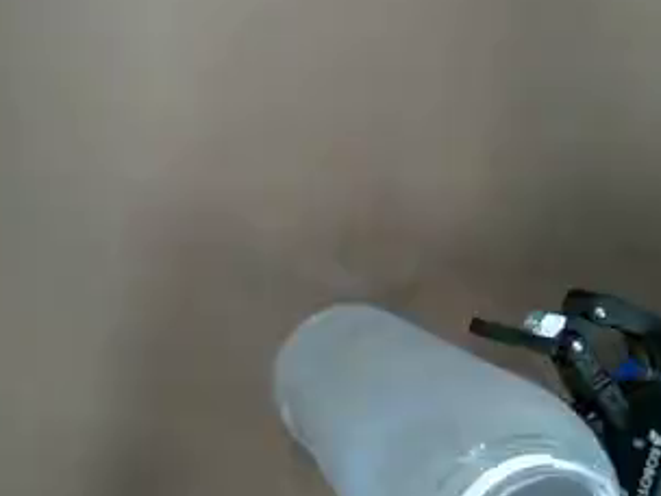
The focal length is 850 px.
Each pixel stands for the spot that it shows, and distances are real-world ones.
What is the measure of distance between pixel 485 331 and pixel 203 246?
0.507 feet

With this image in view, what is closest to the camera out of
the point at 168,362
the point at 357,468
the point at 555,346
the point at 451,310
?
the point at 357,468

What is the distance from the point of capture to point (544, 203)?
1.609ft

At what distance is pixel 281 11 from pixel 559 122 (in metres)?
0.168

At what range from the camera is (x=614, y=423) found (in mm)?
402

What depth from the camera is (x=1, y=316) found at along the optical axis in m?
0.429

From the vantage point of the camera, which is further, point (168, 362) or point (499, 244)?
point (499, 244)

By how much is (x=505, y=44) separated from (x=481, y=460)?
0.970ft

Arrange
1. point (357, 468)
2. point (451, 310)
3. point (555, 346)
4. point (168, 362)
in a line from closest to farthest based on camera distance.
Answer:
point (357, 468)
point (555, 346)
point (168, 362)
point (451, 310)

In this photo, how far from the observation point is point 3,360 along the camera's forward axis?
43.0cm

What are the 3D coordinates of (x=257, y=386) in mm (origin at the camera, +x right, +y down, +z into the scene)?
(-40, 77, 460)

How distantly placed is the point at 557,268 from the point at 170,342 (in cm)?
22.5

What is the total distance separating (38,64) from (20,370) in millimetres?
157

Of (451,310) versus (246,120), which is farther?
(451,310)

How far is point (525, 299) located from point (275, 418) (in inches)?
6.28

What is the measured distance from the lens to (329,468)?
0.331 metres

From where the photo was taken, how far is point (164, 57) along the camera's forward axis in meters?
0.440

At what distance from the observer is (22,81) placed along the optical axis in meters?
0.426

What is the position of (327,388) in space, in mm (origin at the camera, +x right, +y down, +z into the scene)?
(-2, 61, 360)

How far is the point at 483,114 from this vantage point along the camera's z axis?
0.479 m

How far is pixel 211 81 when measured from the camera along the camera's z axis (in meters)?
0.446

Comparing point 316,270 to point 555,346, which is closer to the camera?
point 555,346

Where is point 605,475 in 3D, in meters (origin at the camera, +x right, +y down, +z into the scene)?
(0.084, 0.070, 0.255)
